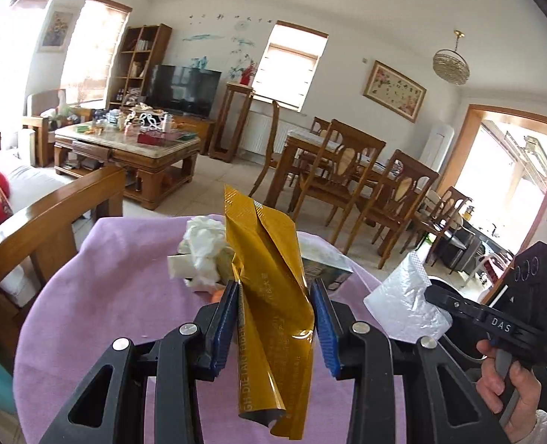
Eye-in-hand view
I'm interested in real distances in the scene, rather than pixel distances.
spatial distance point (413, 111) to point (159, 230): 3.99 m
point (161, 186) / point (99, 209) distance: 1.01 m
camera-to-point (159, 230) distance: 0.34 m
proximity winner point (245, 183) vs point (99, 209): point (99, 209)
